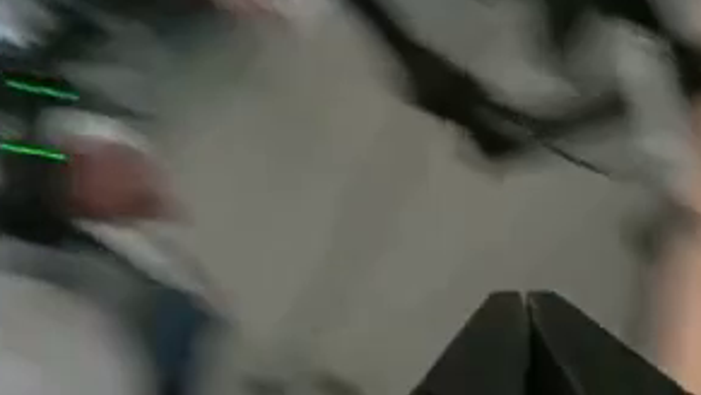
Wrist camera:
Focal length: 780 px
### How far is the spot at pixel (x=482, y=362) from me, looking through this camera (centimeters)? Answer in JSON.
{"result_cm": 8.1}

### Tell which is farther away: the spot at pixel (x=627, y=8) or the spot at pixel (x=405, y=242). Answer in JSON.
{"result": "spot at pixel (x=405, y=242)"}

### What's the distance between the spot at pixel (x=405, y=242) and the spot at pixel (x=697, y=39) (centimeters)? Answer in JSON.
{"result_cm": 167.5}

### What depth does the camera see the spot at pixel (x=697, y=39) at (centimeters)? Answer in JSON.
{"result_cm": 77.2}

